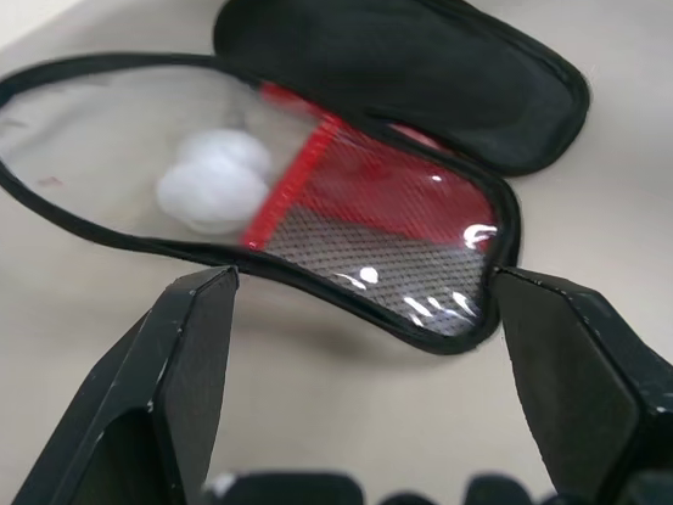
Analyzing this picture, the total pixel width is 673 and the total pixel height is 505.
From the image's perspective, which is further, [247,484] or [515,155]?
[515,155]

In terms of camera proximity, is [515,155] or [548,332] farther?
[515,155]

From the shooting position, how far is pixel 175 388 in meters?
0.06

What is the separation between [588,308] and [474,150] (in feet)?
0.66

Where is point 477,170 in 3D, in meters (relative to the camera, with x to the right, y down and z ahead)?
(0.074, -0.043, 0.252)

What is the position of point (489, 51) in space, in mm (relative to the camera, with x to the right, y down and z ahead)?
(100, -132, 311)

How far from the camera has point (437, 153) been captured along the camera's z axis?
10.07 inches

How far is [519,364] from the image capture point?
0.302 feet

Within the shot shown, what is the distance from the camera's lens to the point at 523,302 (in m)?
0.09

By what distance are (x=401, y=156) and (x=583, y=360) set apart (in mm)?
195

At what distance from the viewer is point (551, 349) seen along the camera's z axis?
7.9 cm

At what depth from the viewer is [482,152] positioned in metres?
0.26

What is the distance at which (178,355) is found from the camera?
65 mm

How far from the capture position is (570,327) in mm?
74

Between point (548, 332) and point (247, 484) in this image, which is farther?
point (548, 332)

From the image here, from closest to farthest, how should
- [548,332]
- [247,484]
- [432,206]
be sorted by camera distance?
[247,484] < [548,332] < [432,206]

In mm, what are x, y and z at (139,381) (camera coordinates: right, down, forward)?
(-25, 17, 61)

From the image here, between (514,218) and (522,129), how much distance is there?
6.9 centimetres

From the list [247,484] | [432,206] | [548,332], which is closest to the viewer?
[247,484]

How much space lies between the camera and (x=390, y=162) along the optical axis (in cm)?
25.1

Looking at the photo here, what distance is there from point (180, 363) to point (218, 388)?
2.0 centimetres

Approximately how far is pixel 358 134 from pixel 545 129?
0.358 ft

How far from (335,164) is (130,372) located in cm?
19.4
